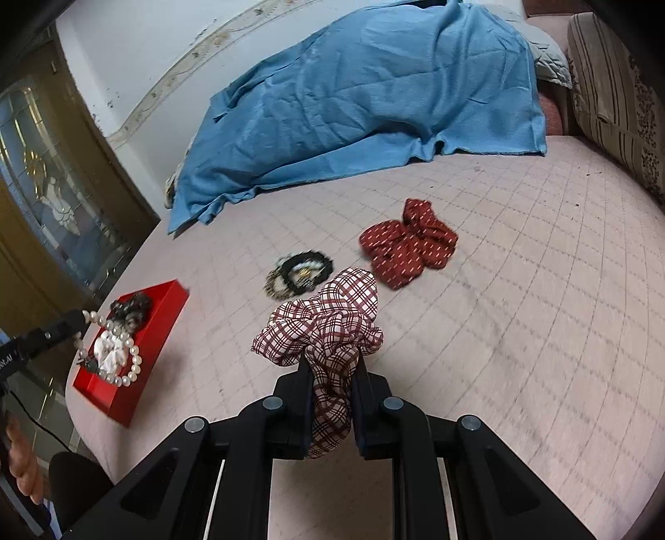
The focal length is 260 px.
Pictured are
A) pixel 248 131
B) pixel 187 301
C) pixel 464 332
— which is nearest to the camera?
pixel 464 332

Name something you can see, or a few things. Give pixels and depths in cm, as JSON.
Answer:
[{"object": "plaid scrunchie", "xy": [324, 328], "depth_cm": 10.9}]

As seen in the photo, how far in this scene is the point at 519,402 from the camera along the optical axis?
0.120m

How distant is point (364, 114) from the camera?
408 millimetres

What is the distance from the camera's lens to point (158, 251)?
0.616 meters

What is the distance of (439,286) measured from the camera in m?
0.216

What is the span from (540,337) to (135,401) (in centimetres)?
44.1

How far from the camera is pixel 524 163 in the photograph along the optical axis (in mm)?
281

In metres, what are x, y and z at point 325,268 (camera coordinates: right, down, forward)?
(-0.003, -0.020, 0.280)

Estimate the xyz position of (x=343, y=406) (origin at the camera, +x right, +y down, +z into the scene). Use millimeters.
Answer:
(6, 47, 92)

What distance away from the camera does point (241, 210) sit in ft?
1.785

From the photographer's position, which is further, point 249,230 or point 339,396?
point 249,230

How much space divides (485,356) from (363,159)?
42.3 centimetres

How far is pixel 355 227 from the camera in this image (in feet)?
1.059

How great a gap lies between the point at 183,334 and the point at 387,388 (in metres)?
0.316

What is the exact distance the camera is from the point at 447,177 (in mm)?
329

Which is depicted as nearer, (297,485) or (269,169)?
(297,485)

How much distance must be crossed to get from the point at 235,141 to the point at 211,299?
0.423 metres
